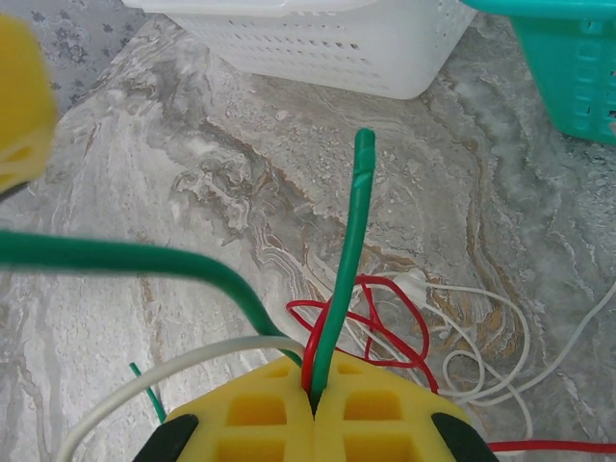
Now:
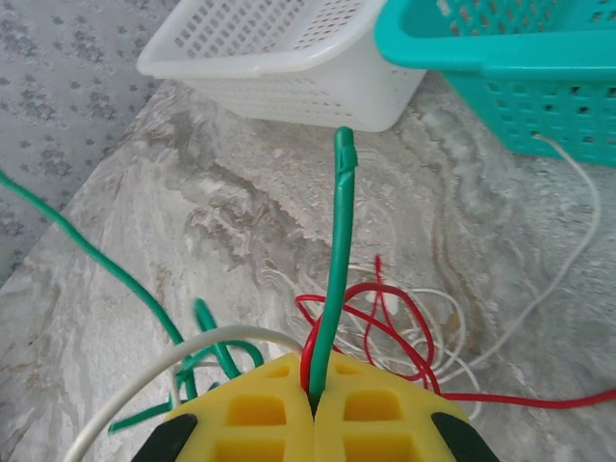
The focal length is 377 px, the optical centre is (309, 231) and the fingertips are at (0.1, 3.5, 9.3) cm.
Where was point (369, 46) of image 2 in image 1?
out of view
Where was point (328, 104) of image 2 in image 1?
[351, 61]
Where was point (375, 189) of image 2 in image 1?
[399, 164]
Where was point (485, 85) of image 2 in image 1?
[577, 47]
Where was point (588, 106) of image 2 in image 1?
out of view
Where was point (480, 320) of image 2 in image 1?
[524, 321]
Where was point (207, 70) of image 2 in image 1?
[215, 4]
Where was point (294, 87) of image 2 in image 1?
[314, 35]
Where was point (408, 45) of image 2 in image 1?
out of view
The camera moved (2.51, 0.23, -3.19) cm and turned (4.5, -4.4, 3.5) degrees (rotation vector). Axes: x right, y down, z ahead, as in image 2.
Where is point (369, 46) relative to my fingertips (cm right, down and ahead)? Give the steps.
In image 1: out of view, so can't triangulate
Depth ~ 20.0 cm
Right of the camera = (x - centre x) * depth / focal length = (369 - 309) * 20.0 / 377 = 3.2 cm
Down from the camera = (y - centre y) * depth / focal length = (46 - 231) * 20.0 / 377 = -9.8 cm
Offset = (right, down, depth) - fingertips = (3.2, -9.8, 20.0) - (0.1, 3.5, 9.3) = (3.1, -13.3, 10.7) cm
Between the fingers? no
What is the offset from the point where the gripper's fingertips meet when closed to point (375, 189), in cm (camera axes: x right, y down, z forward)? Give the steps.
In image 1: (399, 164)
Lens distortion: small
With the camera's turn undone = (399, 164) rotated by (-4.5, 4.4, -3.5) degrees = (426, 187)
Parallax in x = 426 - 375 = 51 px
Pixels from centre = 426 - 309 = 117 px
Depth = (focal length * move right - pixels from centre * move ahead) / parallax = (377 * 2.51 - 117 * (-3.19)) / 51 = (946.27 - (-373.23)) / 51 = 1319.5 / 51 = 25.9 cm
Right of the camera = (x - centre x) * depth / focal length = (375 - 309) * 25.9 / 377 = 4.5 cm
Down from the camera = (y - centre y) * depth / focal length = (189 - 231) * 25.9 / 377 = -2.9 cm
Offset = (right, down, depth) - fingertips = (4.5, -2.9, 25.9) - (0.1, 3.5, 9.3) = (4.4, -6.4, 16.6) cm
Between the fingers? no
